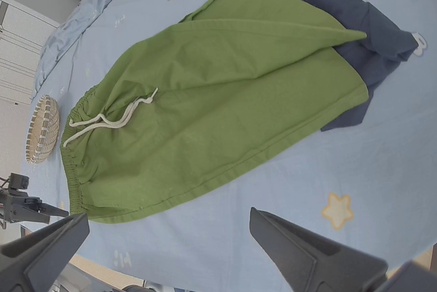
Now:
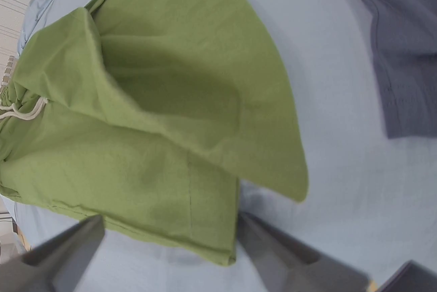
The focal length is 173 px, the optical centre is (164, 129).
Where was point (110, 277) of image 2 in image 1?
[186, 243]
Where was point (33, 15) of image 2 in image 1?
[53, 56]
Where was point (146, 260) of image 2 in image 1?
[214, 217]
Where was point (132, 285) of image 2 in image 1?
[204, 240]
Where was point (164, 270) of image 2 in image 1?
[226, 218]
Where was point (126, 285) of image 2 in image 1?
[199, 242]
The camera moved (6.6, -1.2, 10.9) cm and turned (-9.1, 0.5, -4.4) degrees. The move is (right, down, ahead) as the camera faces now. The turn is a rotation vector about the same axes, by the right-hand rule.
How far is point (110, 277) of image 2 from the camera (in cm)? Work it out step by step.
Same point in image 1: (186, 243)
Lens distortion: too large to triangulate
Depth by eye ≈ 12.5 cm
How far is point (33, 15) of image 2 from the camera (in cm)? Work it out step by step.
Same point in image 1: (53, 56)
Lens distortion: too large to triangulate
Depth by eye ≈ 68.0 cm
